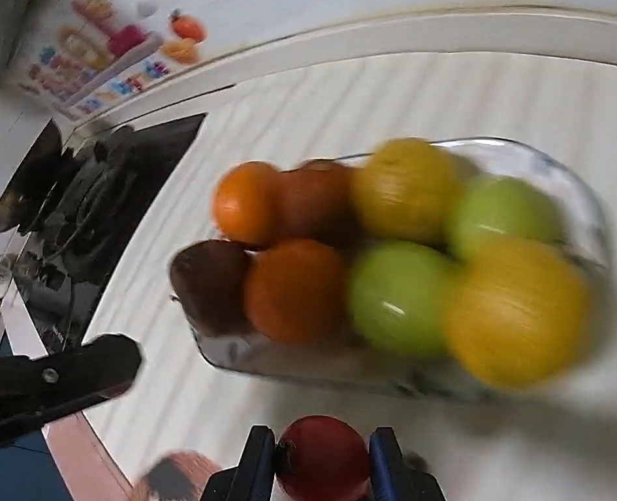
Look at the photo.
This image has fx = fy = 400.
> Is the gap between the camera and the point at (515, 147) smaller than 40 cm? Reply YES or NO.
YES
> Estimate the camera's range to the point at (40, 156). Report lengths in cm. Just the number.
72.6
> From the camera's point of view, is the point at (326, 222) more than 20 cm away? Reply YES or NO.
YES
